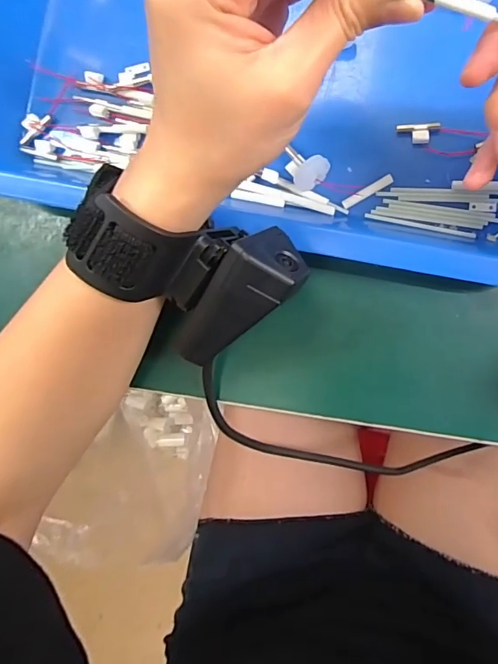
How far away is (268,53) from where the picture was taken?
131 millimetres

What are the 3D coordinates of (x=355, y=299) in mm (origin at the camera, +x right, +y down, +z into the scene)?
(60, -20, 240)

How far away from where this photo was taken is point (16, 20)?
25.3 centimetres

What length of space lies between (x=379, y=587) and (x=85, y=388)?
34.5 centimetres

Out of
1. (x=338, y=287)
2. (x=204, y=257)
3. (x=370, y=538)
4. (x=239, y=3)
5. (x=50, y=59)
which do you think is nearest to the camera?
(x=239, y=3)

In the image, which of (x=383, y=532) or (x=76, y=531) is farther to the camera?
(x=76, y=531)

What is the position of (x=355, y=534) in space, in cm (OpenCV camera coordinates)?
(10.5, 18.0, 44.8)

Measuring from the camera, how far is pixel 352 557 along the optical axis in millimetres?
443

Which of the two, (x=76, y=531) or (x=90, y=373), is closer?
(x=90, y=373)

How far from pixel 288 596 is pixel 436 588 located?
129mm

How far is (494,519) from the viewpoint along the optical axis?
1.249ft

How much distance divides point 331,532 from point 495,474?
0.158 m

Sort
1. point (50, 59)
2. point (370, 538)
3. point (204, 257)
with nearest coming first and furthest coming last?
point (204, 257) → point (50, 59) → point (370, 538)

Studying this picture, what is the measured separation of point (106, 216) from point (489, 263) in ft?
0.582

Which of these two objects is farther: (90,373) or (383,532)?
(383,532)

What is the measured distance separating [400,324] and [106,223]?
15.3cm

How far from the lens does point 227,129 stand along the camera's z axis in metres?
0.144

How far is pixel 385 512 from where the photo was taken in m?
0.449

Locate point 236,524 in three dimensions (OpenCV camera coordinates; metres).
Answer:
(-0.004, 0.163, 0.447)

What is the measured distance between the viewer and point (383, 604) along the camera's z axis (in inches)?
16.90

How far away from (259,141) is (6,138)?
0.184 metres

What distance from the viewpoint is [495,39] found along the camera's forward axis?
0.126 meters

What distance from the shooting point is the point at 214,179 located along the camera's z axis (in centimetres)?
16.3
